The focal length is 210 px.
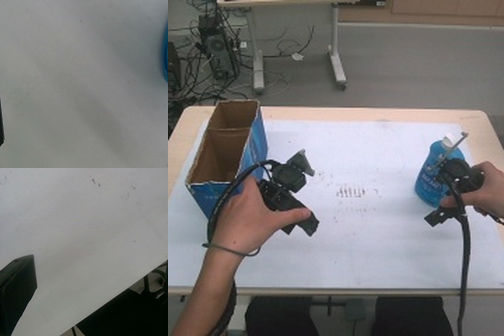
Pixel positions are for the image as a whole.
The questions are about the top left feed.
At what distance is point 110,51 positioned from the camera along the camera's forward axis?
206mm

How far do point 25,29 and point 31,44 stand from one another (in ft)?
0.053

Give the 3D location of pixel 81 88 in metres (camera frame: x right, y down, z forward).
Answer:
(-0.003, 0.004, 0.205)

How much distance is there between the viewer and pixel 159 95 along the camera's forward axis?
0.207 meters

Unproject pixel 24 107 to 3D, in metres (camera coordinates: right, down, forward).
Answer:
(-0.061, 0.023, 0.203)

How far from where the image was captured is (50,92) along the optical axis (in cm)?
20.4

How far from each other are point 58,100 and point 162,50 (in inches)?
4.46

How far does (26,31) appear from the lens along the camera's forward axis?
0.668 feet

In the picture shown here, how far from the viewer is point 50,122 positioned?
20.4cm

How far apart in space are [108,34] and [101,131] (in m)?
0.097

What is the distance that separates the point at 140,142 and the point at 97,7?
0.460 ft

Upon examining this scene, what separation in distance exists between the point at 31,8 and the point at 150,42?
12.2 centimetres

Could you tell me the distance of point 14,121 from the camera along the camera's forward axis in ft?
0.665

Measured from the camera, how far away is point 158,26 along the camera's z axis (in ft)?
0.682

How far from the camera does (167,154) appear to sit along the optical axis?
0.680 ft

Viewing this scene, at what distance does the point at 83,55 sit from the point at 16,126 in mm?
99

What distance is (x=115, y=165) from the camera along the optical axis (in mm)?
206

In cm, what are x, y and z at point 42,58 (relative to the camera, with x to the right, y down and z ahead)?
(-4.1, -2.6, 20.4)
